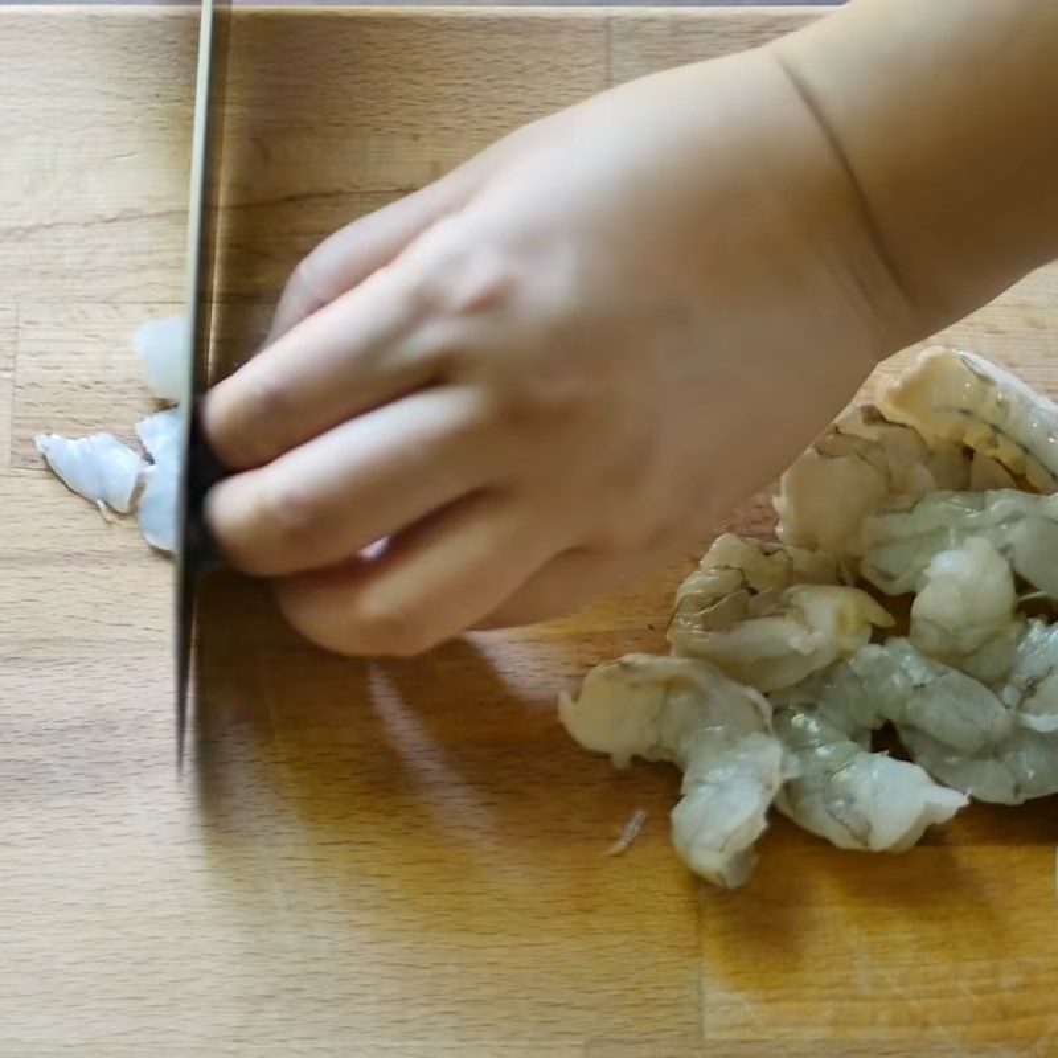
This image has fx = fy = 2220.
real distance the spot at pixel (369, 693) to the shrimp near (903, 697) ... 10cm
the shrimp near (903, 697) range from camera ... 43cm
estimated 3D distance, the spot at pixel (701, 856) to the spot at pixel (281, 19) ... 20cm
